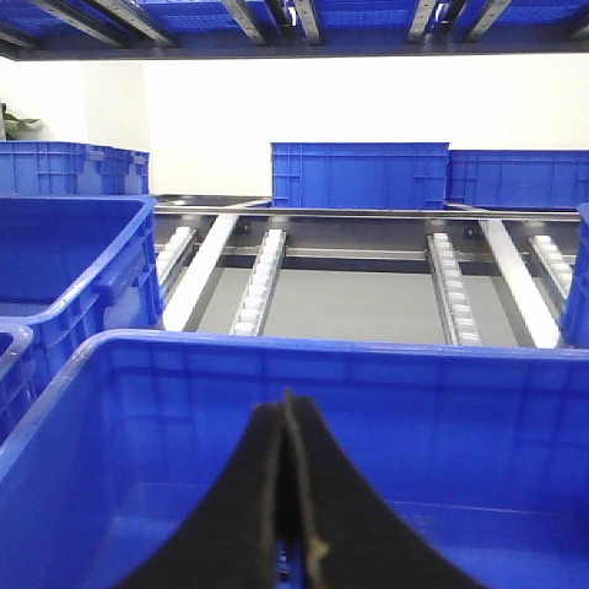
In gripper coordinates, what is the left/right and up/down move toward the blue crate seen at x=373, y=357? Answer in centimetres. Right: 7.3 cm, down: 15.0 cm.
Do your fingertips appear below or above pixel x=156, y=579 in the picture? Above.
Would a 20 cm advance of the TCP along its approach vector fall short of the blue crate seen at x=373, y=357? Yes.
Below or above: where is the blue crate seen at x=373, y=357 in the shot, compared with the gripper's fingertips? Above.
